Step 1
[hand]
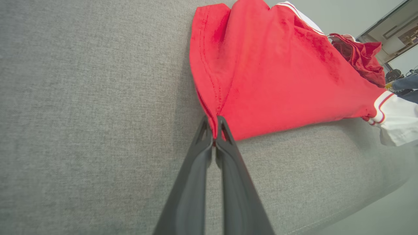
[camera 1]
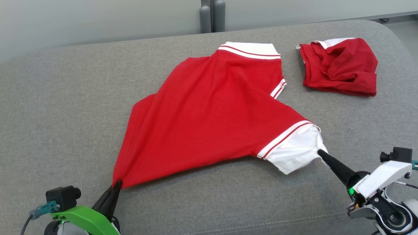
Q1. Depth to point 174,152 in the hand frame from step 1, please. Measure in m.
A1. 0.129

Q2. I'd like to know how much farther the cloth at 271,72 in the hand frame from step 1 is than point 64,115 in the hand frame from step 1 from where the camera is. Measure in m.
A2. 0.103

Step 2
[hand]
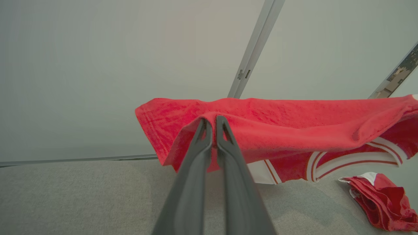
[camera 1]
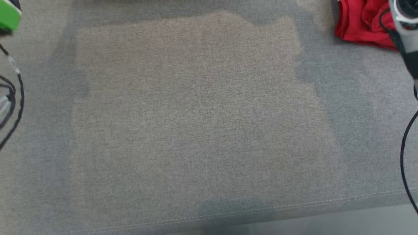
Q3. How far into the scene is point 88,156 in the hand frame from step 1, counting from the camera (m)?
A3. 0.105

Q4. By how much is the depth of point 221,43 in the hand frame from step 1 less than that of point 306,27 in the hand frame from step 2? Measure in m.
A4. 0.319

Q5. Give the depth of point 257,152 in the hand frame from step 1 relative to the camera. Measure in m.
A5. 0.164

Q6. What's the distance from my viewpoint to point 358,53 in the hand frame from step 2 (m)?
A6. 0.664

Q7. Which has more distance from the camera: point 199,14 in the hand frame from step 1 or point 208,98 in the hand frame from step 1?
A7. point 199,14 in the hand frame from step 1

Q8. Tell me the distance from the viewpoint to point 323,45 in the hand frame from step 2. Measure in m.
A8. 0.583

